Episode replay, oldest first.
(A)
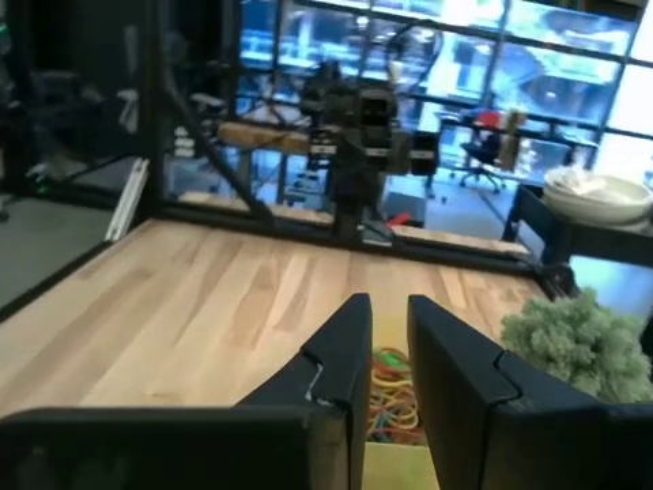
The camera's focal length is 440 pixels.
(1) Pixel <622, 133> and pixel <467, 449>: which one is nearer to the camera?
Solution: pixel <467, 449>
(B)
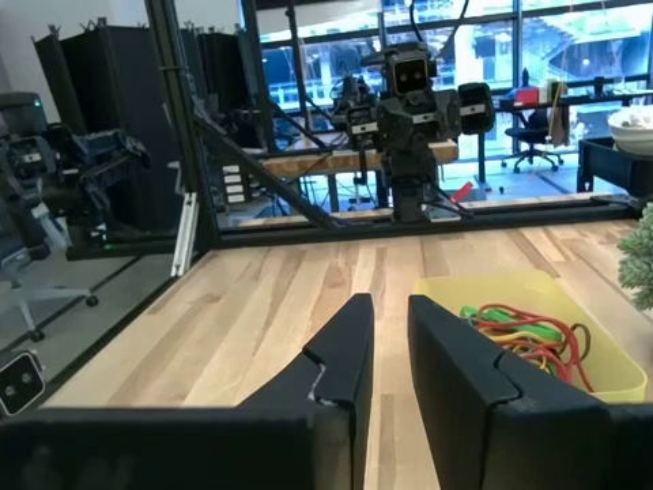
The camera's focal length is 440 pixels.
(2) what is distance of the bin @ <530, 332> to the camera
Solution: about 32.8cm
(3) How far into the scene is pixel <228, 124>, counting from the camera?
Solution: about 211.6cm
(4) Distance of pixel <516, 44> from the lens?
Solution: about 434.8cm
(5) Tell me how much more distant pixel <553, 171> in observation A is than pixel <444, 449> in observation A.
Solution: about 132.2cm
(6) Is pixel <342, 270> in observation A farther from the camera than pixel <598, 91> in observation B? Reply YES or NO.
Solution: NO
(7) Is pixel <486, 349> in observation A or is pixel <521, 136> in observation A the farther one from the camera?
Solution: pixel <521, 136> in observation A
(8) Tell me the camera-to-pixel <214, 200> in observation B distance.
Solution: about 80.4cm
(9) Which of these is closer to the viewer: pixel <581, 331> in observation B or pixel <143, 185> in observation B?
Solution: pixel <581, 331> in observation B
